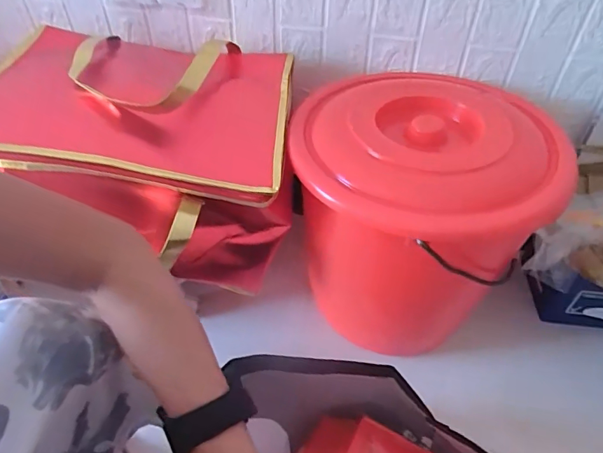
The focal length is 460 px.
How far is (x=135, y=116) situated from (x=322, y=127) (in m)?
0.249

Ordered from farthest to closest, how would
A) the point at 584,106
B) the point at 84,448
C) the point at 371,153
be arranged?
the point at 584,106 > the point at 371,153 > the point at 84,448

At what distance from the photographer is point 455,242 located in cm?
50.2

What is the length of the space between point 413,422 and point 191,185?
14.50 inches

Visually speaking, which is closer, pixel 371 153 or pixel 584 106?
pixel 371 153

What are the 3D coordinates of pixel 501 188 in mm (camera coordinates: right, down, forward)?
(226, -43, 515)

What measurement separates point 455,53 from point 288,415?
0.586 metres

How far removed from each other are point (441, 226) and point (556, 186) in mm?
143

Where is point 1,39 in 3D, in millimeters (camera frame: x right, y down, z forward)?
(-532, -332, 809)

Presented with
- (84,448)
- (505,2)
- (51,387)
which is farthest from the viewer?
(505,2)

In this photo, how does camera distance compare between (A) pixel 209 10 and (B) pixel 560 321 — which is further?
(B) pixel 560 321

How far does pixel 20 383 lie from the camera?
306mm

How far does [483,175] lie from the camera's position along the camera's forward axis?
526 millimetres

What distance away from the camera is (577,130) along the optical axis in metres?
0.745

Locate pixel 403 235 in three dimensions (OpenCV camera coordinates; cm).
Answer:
(11.4, 1.0, 50.8)

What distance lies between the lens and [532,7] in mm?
647

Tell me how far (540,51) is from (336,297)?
1.609ft

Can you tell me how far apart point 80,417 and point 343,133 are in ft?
1.424

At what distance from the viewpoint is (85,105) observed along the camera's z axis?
598 mm

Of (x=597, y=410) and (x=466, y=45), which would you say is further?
(x=597, y=410)

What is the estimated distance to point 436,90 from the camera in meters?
0.669

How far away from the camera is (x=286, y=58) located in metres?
0.712

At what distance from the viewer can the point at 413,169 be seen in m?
0.542
